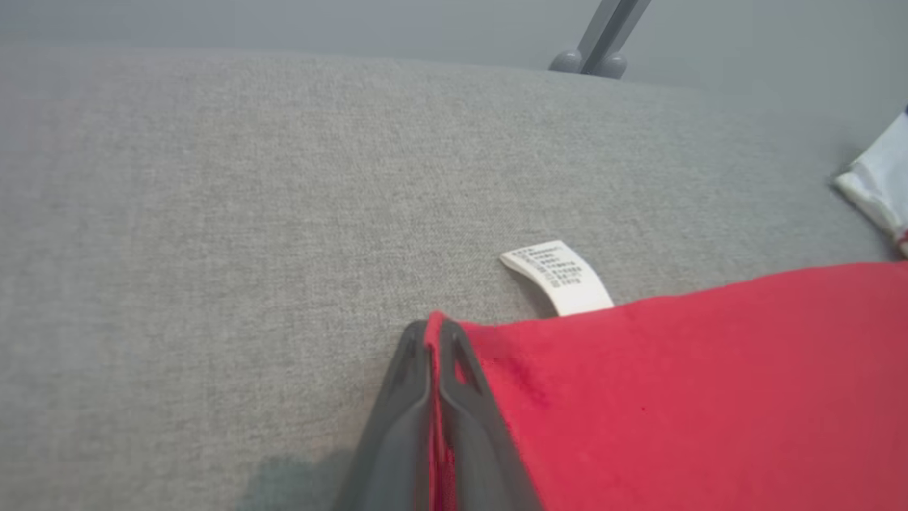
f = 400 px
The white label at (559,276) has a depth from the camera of 13 centimetres.
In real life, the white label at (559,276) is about 3 centimetres long.
